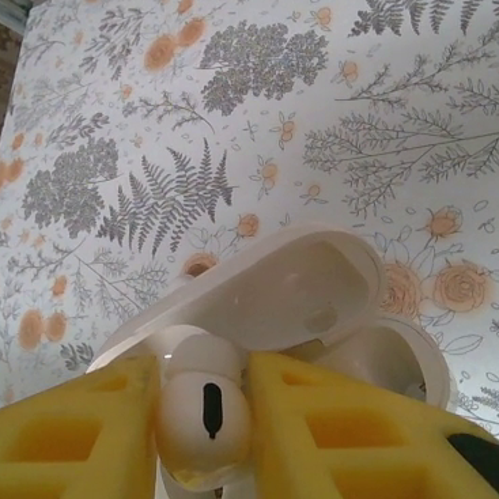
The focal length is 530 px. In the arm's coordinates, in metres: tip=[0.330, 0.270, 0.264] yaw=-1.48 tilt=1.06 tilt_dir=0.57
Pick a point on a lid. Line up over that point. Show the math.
Lid: at (305, 284)
Going straight down, the gripper lands at: (205, 378)
Offset right in the image ~ 0.019 m
Offset up in the image ~ 0.013 m
Image right, in the arm's axes = (cos(yaw), sin(yaw)) = (cos(-1.48), sin(-1.48)) = (0.091, -0.996)
Image up, in the arm's axes = (-sin(yaw), cos(yaw)) = (0.996, 0.091)
Move = offset right * image right + offset up * image up = 0.019 * (0.091, -0.996) + 0.013 * (0.996, 0.091) = (0.015, -0.018) m
Goal = tip + move = (0.330, 0.270) + (0.015, -0.018) = (0.345, 0.252) m
Distance to move = sqrt(0.015**2 + (-0.018)**2) = 0.023 m
Lined up before moving (within 0.02 m)? 0.023 >= 0.02, so no
